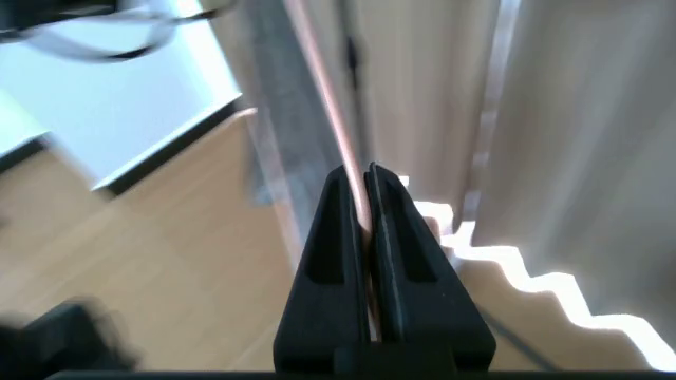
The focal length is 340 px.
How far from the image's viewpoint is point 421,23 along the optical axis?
1.959 ft

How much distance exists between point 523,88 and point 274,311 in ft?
3.250

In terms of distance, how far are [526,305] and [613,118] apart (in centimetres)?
58.1

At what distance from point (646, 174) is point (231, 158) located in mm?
1417

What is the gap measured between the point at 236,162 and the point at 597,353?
1.419m

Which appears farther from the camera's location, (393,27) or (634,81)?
(393,27)

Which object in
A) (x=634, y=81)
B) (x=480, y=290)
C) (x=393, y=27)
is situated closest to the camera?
(x=634, y=81)

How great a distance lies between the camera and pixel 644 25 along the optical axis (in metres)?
0.409

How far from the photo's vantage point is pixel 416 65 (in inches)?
26.72

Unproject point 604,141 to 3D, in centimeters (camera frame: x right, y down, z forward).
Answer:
(43.8, -7.8, 55.2)

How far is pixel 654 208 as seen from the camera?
58.7cm

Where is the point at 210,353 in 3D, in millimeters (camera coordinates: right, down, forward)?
(-420, 547, 1132)

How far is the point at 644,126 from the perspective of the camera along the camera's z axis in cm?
49.5

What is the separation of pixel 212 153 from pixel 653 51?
5.077ft

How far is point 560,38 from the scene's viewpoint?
479 millimetres

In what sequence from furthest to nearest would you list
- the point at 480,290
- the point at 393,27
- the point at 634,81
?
the point at 480,290, the point at 393,27, the point at 634,81

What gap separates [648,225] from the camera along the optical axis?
0.621 metres

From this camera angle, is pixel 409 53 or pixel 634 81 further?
pixel 409 53

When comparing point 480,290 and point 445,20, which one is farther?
point 480,290

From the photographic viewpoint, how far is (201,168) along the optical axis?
1.590 m

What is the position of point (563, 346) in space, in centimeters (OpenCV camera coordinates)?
(56.8, 39.4, 84.5)

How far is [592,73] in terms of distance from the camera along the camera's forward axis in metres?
0.487

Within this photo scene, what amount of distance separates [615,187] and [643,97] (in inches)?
7.76
